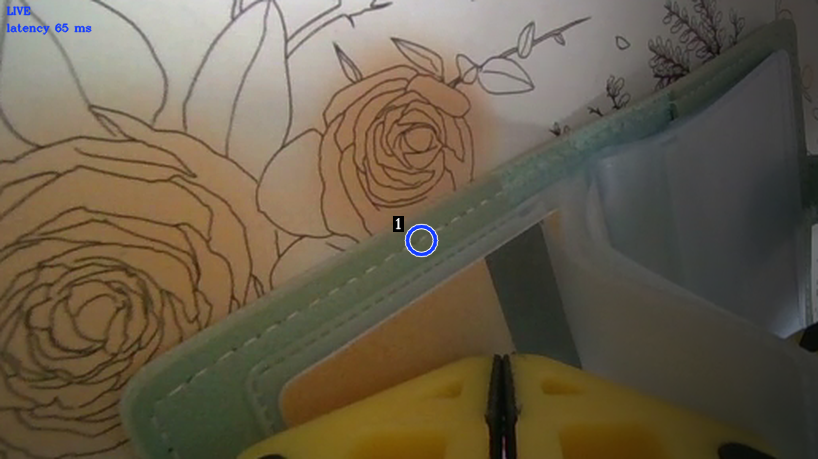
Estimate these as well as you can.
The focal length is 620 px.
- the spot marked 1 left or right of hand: Left.
